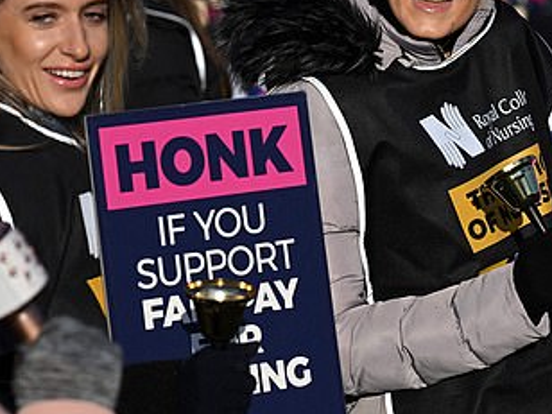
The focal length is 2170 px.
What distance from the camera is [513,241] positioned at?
415 cm

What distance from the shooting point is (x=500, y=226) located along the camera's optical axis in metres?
4.12

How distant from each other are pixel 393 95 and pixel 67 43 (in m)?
0.65

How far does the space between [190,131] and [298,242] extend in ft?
0.93

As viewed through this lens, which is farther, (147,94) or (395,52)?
(147,94)

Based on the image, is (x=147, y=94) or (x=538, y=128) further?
(x=147, y=94)

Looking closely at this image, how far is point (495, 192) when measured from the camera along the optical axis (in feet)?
13.5

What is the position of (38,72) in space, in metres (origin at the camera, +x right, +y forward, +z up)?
(-0.46, 4.23, 0.26)

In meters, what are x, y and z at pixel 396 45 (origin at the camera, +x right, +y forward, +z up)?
(0.23, 4.13, 0.31)

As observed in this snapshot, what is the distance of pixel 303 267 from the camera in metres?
3.99

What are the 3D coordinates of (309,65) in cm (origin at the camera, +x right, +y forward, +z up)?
(6, 406, 26)

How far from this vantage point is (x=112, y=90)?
14.5ft

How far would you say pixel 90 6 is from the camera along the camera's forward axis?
4308 millimetres

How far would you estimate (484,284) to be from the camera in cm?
394

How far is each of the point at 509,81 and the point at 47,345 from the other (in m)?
1.84

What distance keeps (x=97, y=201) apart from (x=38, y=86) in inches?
16.8

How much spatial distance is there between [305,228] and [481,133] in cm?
39

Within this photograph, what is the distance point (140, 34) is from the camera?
4.40 meters

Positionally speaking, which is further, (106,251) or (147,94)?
(147,94)

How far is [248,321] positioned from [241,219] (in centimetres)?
19

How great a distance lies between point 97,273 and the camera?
406 centimetres
